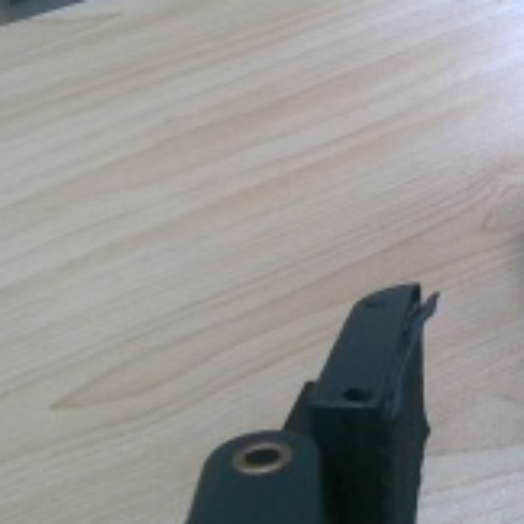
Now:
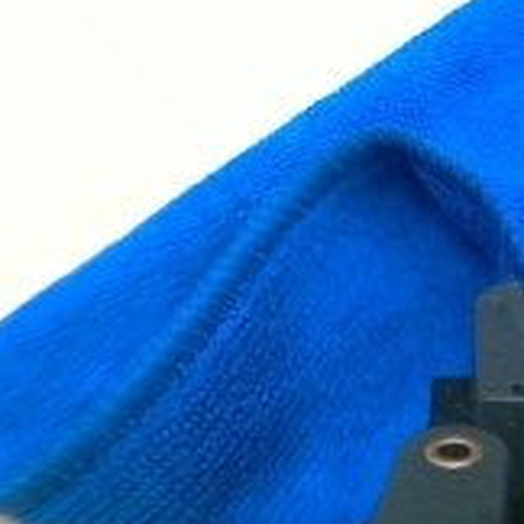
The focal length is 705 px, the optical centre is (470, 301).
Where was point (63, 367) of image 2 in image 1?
out of view
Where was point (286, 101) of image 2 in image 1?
out of view
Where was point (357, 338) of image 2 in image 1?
out of view
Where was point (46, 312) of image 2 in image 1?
out of view
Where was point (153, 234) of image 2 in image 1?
out of view
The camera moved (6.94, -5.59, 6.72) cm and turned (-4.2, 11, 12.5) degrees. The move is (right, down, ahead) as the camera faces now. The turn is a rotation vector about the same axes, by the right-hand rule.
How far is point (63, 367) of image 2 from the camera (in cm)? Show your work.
Same point in image 1: out of view, so can't triangulate
Estimated depth ~ 11.4 cm
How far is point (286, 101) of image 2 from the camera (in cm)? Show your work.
Same point in image 1: out of view, so can't triangulate
Estimated depth ~ 18.6 cm
